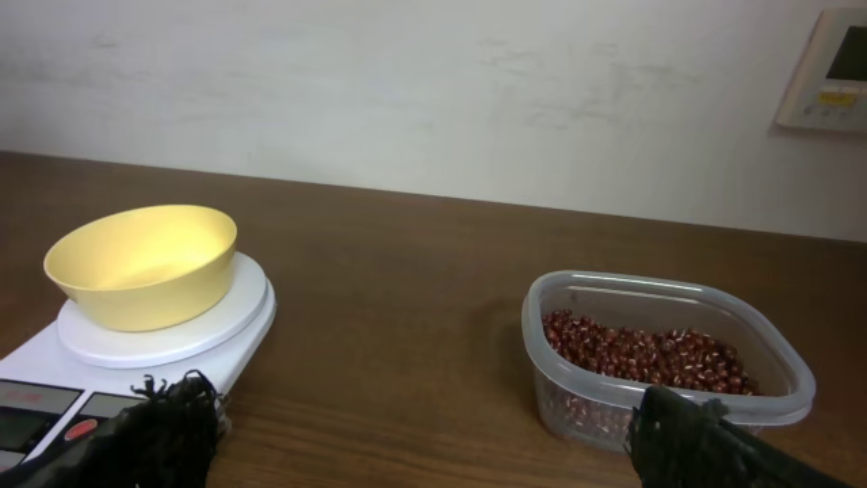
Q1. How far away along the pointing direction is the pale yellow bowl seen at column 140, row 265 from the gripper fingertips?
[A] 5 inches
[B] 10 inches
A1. B

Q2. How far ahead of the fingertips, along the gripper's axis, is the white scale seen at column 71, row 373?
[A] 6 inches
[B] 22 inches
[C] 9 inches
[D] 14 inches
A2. A

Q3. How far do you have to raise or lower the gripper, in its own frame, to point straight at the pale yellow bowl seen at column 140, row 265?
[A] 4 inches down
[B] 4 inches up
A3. A

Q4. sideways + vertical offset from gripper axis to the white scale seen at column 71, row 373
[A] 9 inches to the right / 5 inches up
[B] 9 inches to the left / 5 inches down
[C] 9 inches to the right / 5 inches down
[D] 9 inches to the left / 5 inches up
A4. B

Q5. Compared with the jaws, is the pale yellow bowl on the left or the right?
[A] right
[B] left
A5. B

